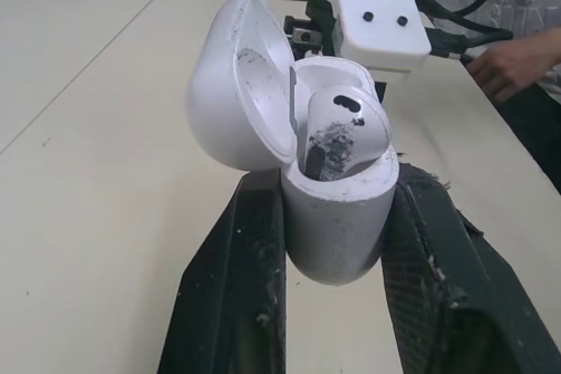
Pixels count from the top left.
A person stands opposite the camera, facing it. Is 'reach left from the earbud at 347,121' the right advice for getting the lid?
no
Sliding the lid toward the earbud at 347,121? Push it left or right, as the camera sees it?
right
